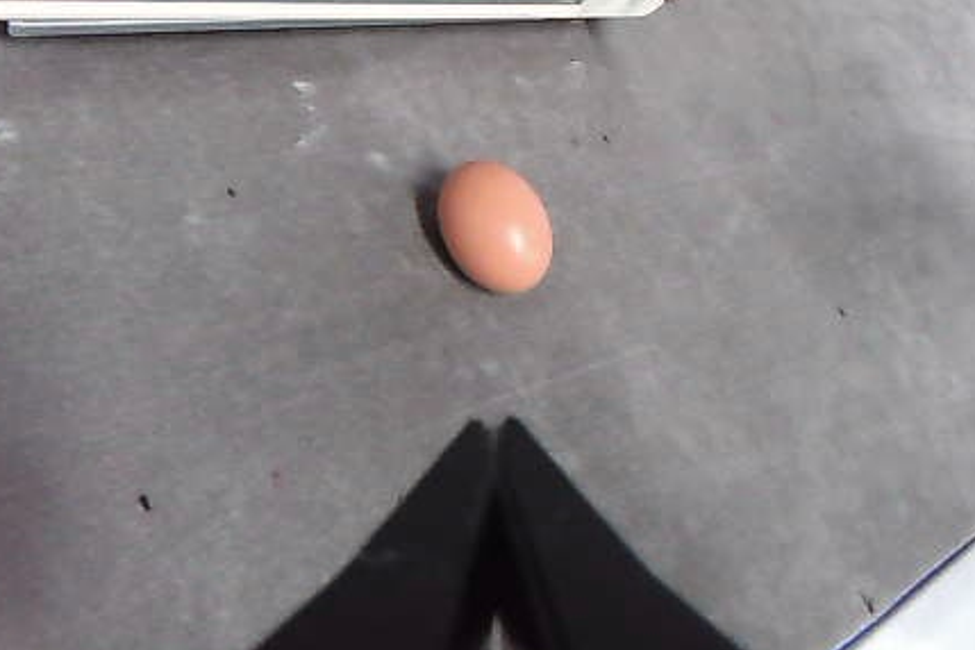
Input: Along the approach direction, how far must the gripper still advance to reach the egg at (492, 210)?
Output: Approx. 0.290 m.
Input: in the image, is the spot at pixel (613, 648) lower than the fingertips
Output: Yes.
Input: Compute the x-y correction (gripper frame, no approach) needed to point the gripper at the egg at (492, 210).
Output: Left: 0.003 m, down: 0.082 m.
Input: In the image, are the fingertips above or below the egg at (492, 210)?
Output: Below.
